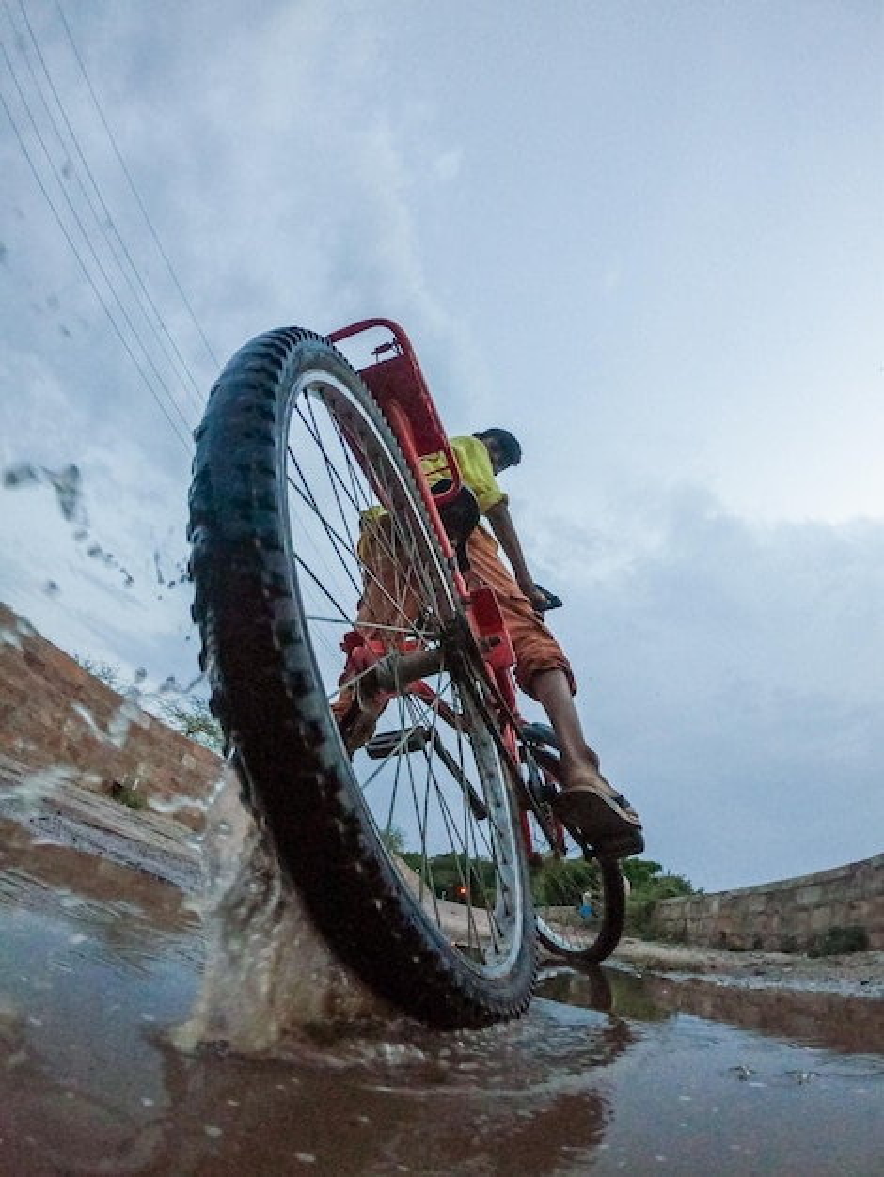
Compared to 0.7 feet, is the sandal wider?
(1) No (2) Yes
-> (1) No
